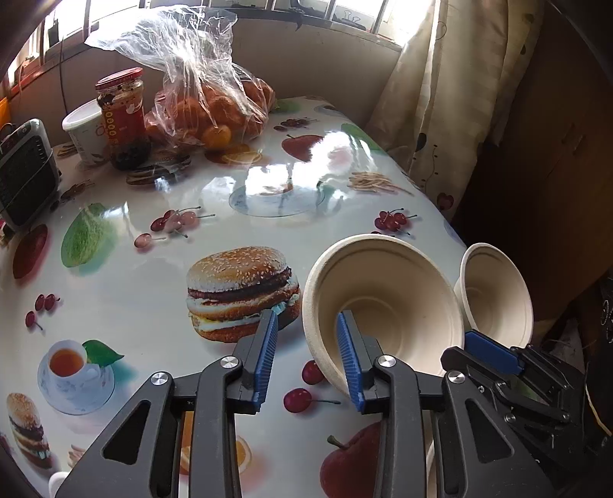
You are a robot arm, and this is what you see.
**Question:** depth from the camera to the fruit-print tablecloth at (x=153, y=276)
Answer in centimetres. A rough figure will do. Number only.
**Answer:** 17

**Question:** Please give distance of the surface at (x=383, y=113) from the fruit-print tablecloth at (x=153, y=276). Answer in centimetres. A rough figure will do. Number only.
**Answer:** 66

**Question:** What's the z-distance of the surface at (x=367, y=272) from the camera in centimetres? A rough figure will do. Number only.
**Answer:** 19

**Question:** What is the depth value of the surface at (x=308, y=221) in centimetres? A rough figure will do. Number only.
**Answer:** 24

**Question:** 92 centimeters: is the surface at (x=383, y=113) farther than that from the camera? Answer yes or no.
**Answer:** No.

